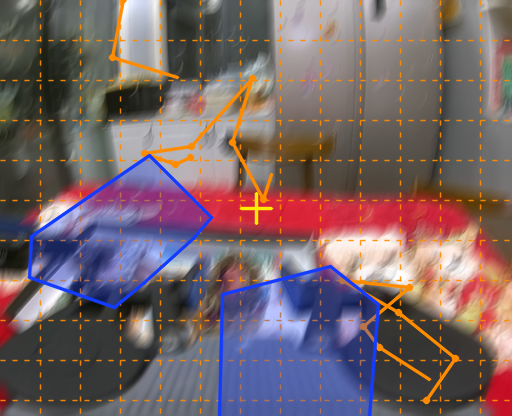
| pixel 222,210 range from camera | 0.5 m |
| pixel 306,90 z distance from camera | 1.1 m |
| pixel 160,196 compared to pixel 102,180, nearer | pixel 160,196 |
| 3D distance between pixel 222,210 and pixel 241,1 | 2.0 m |
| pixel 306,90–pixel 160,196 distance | 0.9 m |
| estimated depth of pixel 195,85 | 2.0 m |
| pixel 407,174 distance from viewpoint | 1.2 m |
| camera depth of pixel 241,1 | 1.6 m |
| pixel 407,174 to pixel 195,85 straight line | 1.8 m |
